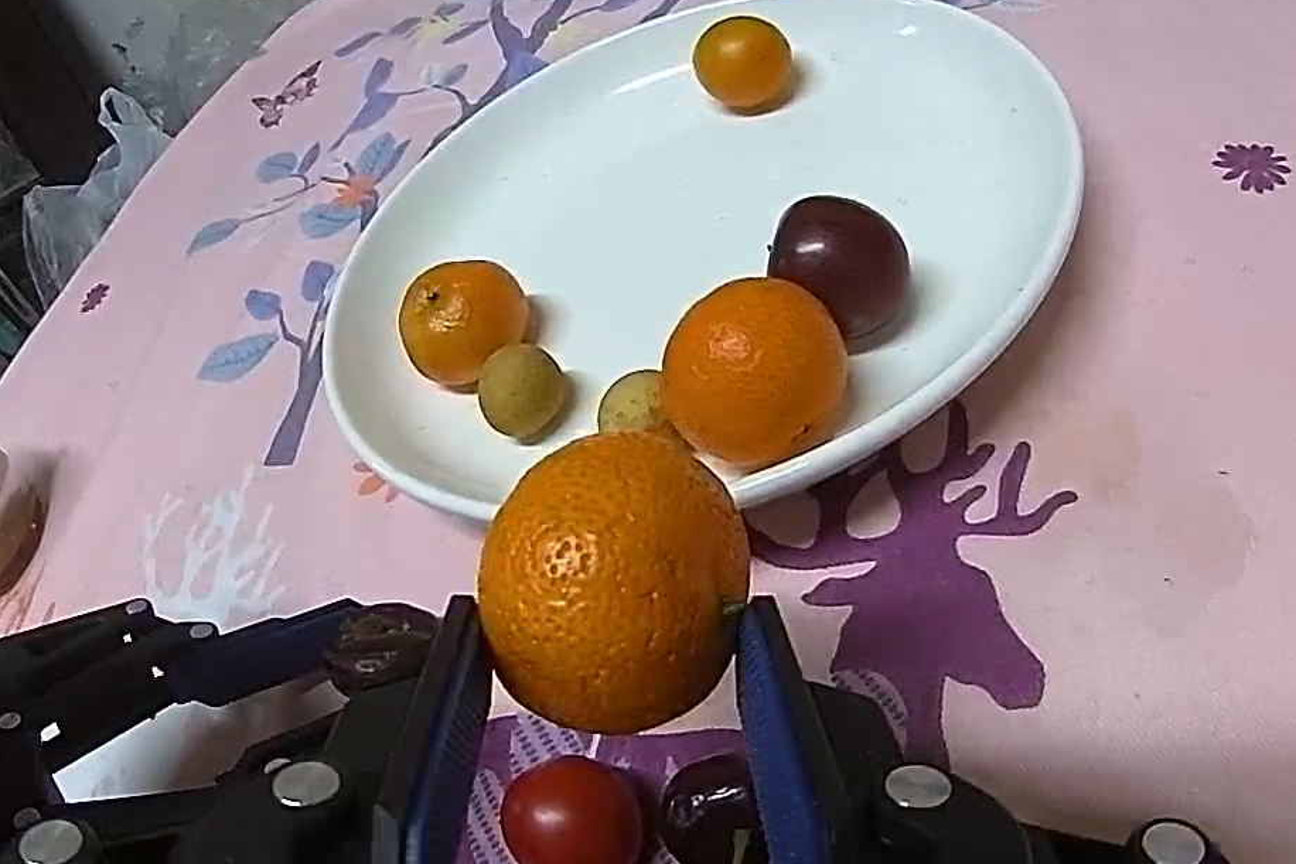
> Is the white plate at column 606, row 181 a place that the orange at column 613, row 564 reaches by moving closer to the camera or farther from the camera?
farther
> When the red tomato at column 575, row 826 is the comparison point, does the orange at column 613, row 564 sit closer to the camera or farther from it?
closer
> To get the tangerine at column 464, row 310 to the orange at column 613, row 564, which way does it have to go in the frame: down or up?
down
